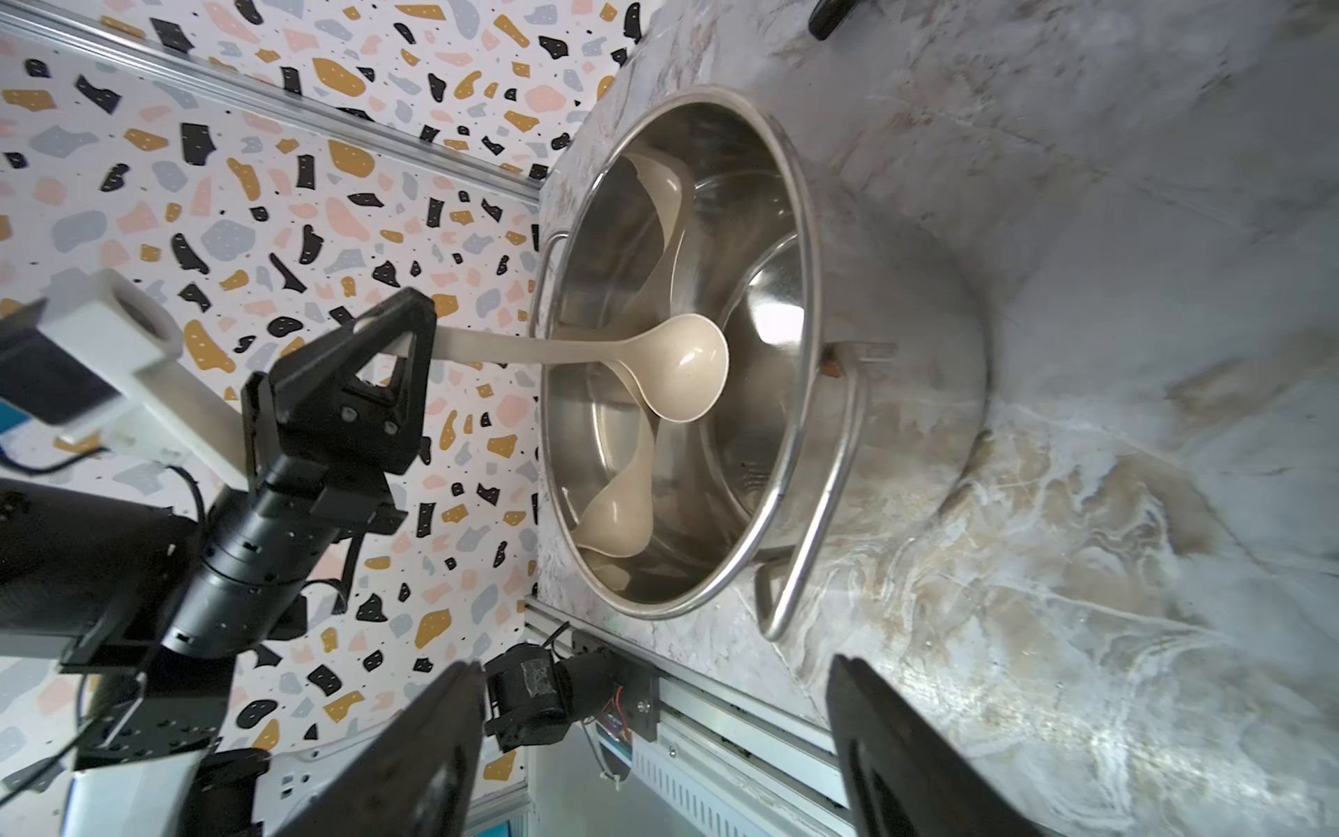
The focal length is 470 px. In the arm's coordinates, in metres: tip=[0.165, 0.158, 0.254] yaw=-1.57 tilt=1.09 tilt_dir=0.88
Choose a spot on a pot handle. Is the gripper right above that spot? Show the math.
Pot handle: at (802, 565)
Where the gripper would land: (1073, 568)
Offset right in the image ≈ -0.015 m
Offset up in the image ≈ 0.014 m
Image right, in the arm's axes = (cos(yaw), sin(yaw)) = (cos(-1.57), sin(-1.57)) = (0.001, -1.000)
Image up, in the arm's axes = (-sin(yaw), cos(yaw)) = (1.000, 0.001)
Move = offset right · image right + offset up · image up = -0.015 · (0.001, -1.000) + 0.014 · (1.000, 0.001) = (0.014, 0.015) m
New position = tip + move = (0.165, 0.158) + (0.014, 0.015) = (0.179, 0.173) m
Distance to move = √(0.014² + 0.015²) = 0.021 m
Lined up (within 0.02 m)? 0.021 ≥ 0.02, so no
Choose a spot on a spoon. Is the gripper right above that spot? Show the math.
Spoon: at (676, 358)
Where the gripper would land: (1073, 568)
Offset right in the image ≈ -0.205 m
Offset up in the image ≈ 0.126 m
Image right, in the arm's axes = (cos(yaw), sin(yaw)) = (cos(-1.57), sin(-1.57)) = (0.001, -1.000)
Image up, in the arm's axes = (-sin(yaw), cos(yaw)) = (1.000, 0.001)
Move = offset right · image right + offset up · image up = -0.205 · (0.001, -1.000) + 0.126 · (1.000, 0.001) = (0.126, 0.205) m
New position = tip + move = (0.165, 0.158) + (0.126, 0.205) = (0.291, 0.363) m
Distance to move = √(0.126² + 0.205²) = 0.241 m
Lined up (within 0.02 m)? 0.241 ≥ 0.02, so no
